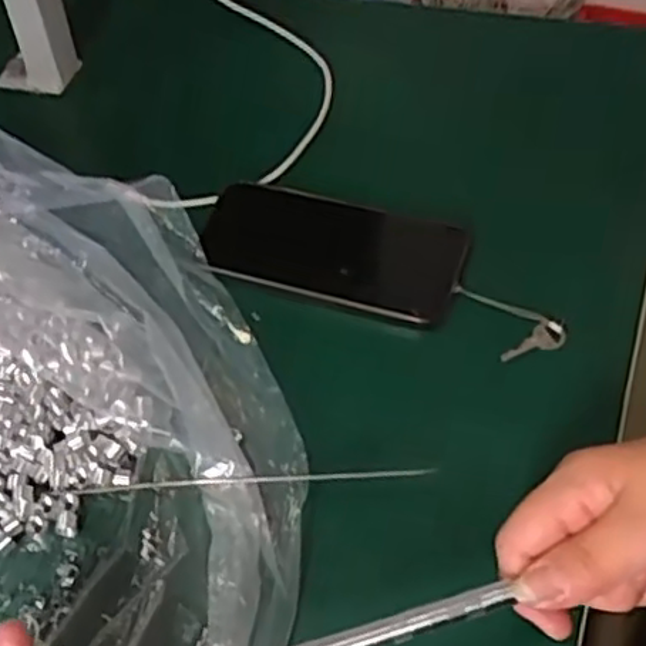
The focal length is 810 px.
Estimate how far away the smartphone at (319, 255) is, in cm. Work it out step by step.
Opposite edges: (206, 221), (460, 284)
Actual size parallel to the image plane ≈ 16.2 cm
Size in the image = √((460 − 206)² + (284 − 221)²) = 262 px
Depth = focal length × actual size ÷ size in the image = 810 × 16.2 ÷ 262 = 50.1 cm
